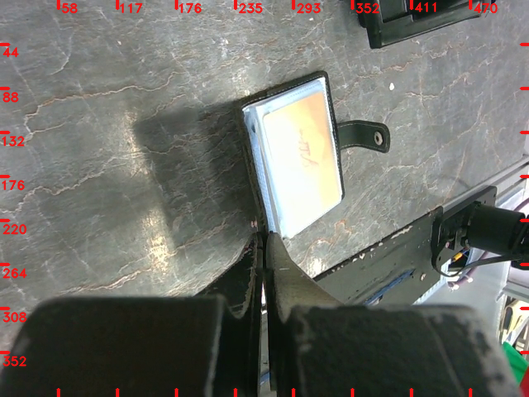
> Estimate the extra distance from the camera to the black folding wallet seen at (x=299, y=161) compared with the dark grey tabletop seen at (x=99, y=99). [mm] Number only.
46
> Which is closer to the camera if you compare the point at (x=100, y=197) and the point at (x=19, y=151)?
point at (x=19, y=151)
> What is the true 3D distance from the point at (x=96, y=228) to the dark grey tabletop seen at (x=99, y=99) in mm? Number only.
62
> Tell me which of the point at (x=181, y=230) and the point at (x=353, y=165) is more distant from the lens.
point at (x=353, y=165)
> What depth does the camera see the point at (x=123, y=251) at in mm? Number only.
169
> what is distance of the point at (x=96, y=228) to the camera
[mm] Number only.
158
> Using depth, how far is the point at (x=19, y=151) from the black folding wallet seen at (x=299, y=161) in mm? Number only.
136
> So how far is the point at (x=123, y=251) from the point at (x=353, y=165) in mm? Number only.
193
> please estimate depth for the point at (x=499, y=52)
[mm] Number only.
433
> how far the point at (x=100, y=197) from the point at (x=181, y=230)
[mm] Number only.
49
